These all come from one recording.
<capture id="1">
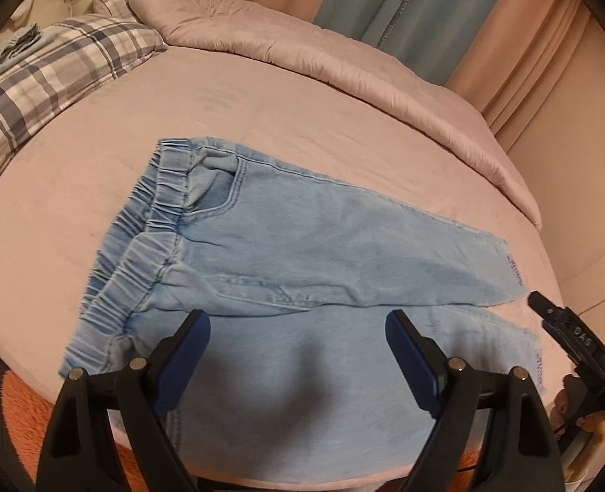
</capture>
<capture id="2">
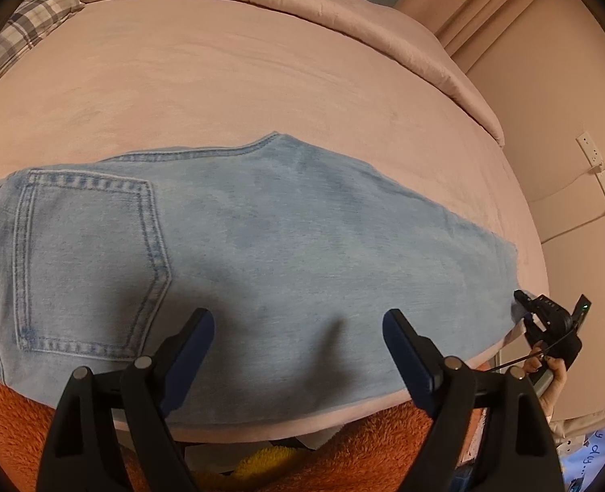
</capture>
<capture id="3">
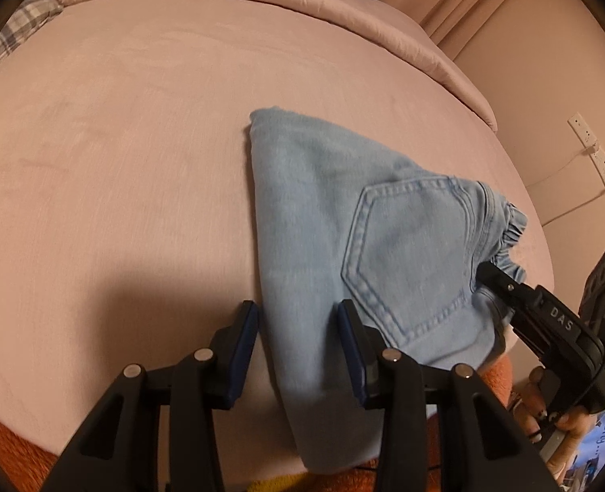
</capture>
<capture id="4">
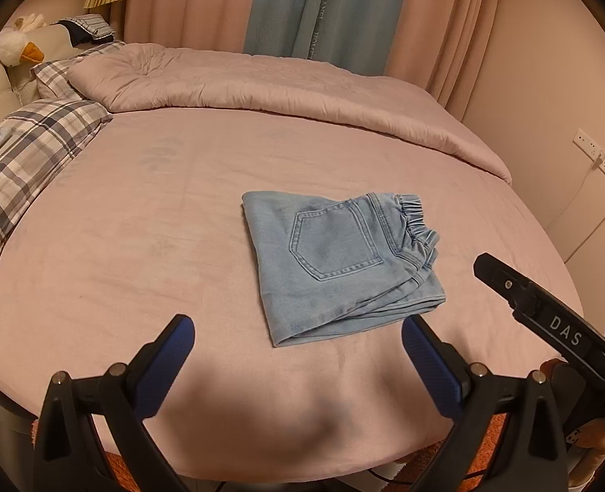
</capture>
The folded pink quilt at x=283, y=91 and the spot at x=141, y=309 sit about 62.8 cm from each other.
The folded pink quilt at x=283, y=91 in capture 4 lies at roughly 58.5 cm from the camera.
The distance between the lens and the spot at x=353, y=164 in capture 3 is 15.4 cm.
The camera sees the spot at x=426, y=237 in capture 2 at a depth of 23.5 cm.
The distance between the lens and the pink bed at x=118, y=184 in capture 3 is 10.1 cm.
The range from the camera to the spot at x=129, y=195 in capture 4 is 30.9 cm.
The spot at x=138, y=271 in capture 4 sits 23.4 cm from the camera.
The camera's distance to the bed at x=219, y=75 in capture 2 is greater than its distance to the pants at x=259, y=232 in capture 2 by 4.9 cm.
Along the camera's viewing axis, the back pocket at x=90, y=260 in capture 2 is 10.9 cm out.
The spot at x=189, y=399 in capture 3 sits 4.9 cm from the camera.
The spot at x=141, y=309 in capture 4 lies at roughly 20.8 cm from the camera.
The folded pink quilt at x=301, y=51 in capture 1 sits 49.4 cm from the camera.
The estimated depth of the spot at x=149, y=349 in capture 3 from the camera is 8.1 cm.
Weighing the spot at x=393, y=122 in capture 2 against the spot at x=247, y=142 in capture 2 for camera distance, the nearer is the spot at x=247, y=142 in capture 2.
